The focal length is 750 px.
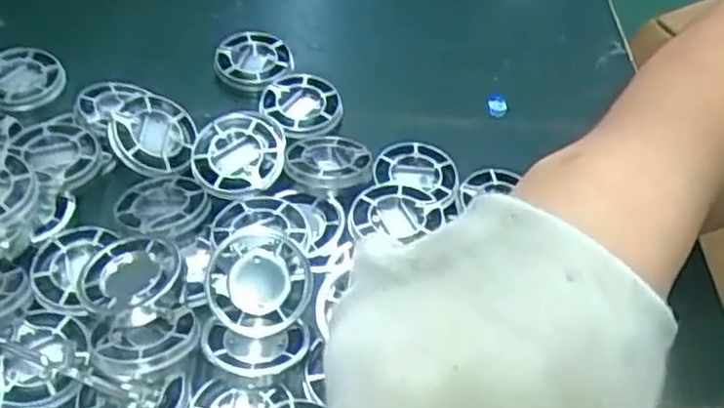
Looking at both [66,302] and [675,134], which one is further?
[66,302]

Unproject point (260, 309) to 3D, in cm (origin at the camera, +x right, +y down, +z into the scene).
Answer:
(-3.7, 3.9, 27.5)

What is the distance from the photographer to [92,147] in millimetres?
330

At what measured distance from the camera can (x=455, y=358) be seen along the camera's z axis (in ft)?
0.57

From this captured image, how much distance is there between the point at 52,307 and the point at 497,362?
0.606ft

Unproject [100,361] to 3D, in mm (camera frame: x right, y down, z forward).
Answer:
(-91, 55, 260)

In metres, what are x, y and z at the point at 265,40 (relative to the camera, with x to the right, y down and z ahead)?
(-0.051, -0.086, 0.395)

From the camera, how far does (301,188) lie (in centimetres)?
32.2

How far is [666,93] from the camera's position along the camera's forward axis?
27.9 cm

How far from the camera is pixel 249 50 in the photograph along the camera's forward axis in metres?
0.39

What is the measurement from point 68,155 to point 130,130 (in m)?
0.03

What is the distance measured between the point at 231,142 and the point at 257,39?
91mm

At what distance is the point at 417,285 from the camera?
0.642ft

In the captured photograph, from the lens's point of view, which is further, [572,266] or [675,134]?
[675,134]

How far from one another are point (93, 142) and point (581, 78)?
0.816ft

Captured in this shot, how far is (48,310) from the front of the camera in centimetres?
28.3

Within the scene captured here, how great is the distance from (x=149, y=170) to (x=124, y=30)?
0.31 metres

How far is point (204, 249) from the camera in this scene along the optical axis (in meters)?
0.31

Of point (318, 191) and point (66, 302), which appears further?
point (318, 191)

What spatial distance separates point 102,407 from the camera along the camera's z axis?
257 millimetres

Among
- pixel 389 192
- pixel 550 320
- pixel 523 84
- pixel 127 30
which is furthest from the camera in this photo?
pixel 127 30

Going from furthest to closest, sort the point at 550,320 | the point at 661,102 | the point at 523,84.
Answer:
the point at 523,84, the point at 661,102, the point at 550,320

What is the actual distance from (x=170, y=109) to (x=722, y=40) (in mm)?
240
